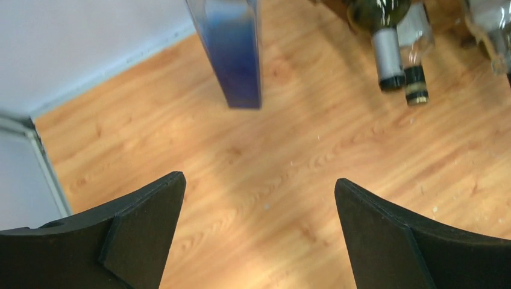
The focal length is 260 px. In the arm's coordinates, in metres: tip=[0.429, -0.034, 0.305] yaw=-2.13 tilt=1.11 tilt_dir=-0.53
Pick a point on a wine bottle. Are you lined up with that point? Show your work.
Wine bottle: pixel (485, 27)
Going straight down, the gripper lands at: (270, 200)
Error right in the picture ≈ 0.276 m
Error up in the picture ≈ 0.214 m
Picture right, in the arm's axes = (cos(yaw), sin(yaw)) = (cos(-2.13), sin(-2.13)) = (-0.531, -0.848)
Picture up, in the arm's axes = (-sin(yaw), cos(yaw)) = (0.848, -0.531)
Move = error right * picture right + error up * picture up = 0.276 * (-0.531, -0.848) + 0.214 * (0.848, -0.531) = (0.035, -0.348) m
Goal = tip + move = (0.429, -0.034) + (0.035, -0.348) = (0.464, -0.382) m
Length of the move = sqrt(0.035^2 + (-0.348)^2) = 0.350 m
Lined up (within 0.02 m)? 0.350 >= 0.02, so no
